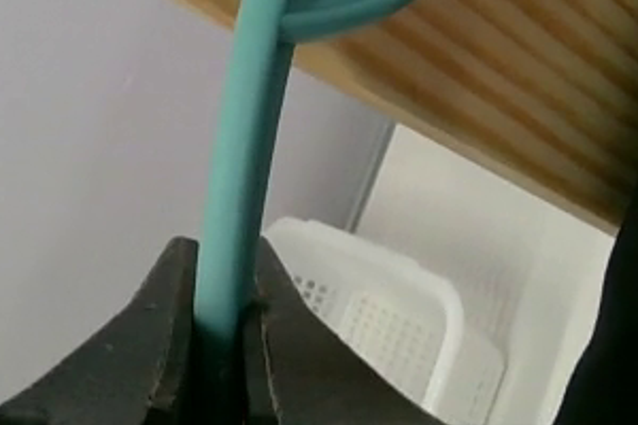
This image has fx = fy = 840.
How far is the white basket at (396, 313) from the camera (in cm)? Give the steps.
Actual size ≈ 21.8 cm
Opposite edges: (294, 219), (492, 399)
Apparent size = √((492 - 294)² + (399 - 219)²) = 268 px
Distance = focal length · actual size / apparent size = 840 · 21.8 / 268 = 68.3 cm
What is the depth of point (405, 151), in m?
0.81
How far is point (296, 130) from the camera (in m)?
0.88
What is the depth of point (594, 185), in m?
0.16
